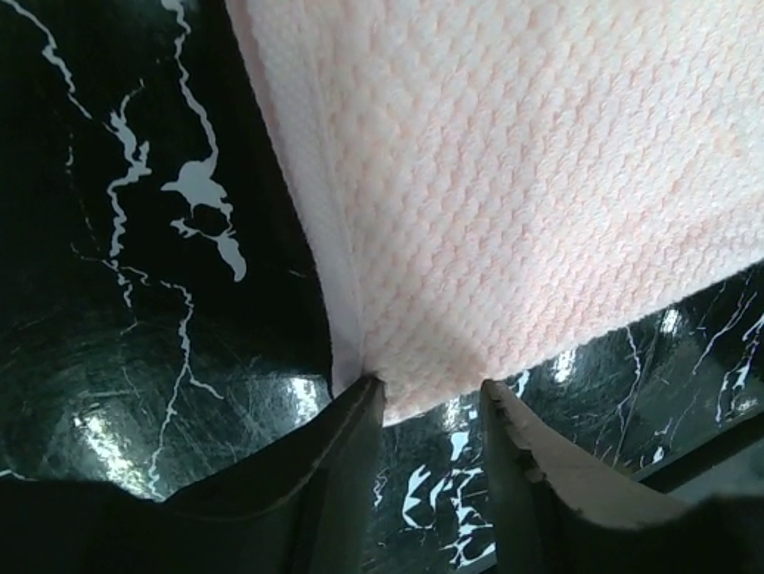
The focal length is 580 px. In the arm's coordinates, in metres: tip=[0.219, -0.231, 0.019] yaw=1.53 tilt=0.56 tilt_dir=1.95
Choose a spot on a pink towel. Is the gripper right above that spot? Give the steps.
Pink towel: at (530, 152)
Spot straight below the gripper: (421, 390)
Error right in the image: about 0.026 m
Error up in the image: about 0.060 m
Image right, in the arm's axes = (cos(yaw), sin(yaw)) = (cos(1.53), sin(1.53)) = (0.041, 0.999)
Image up, in the arm's axes = (-sin(yaw), cos(yaw)) = (-0.999, 0.041)
Move = error right * image right + error up * image up = 0.026 * (0.041, 0.999) + 0.060 * (-0.999, 0.041) = (-0.059, 0.028) m
Target = tip + move = (0.219, -0.231) + (-0.059, 0.028) = (0.160, -0.203) m
Distance to move = sqrt((-0.059)^2 + 0.028^2) = 0.065 m
Lined up (within 0.02 m)? 0.065 >= 0.02, so no
